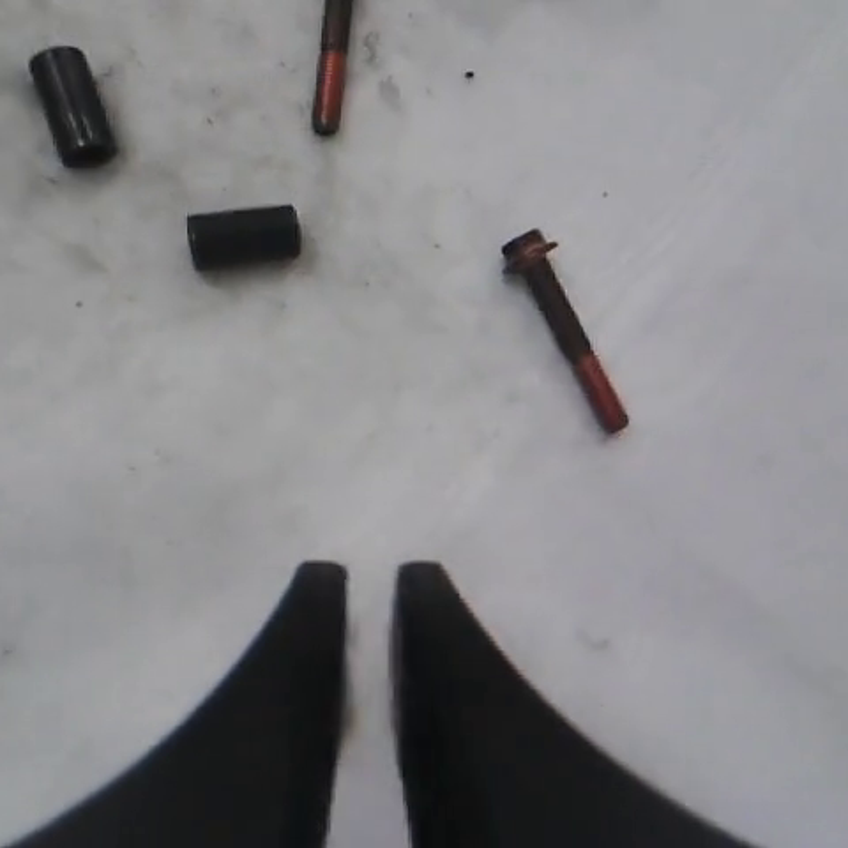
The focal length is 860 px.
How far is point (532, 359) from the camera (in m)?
0.302
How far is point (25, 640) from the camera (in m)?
0.252
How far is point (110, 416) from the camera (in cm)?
26.8
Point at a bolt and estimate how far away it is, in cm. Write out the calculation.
Pixel: (525, 255)
Opposite edges: (522, 236), (602, 428)
Size in the image = √((602 − 522)² + (428 − 236)²) = 208 px
Actual size ≈ 7.2 cm
Depth = focal length × actual size ÷ size in the image = 860 × 7.2 ÷ 208 = 29.8 cm
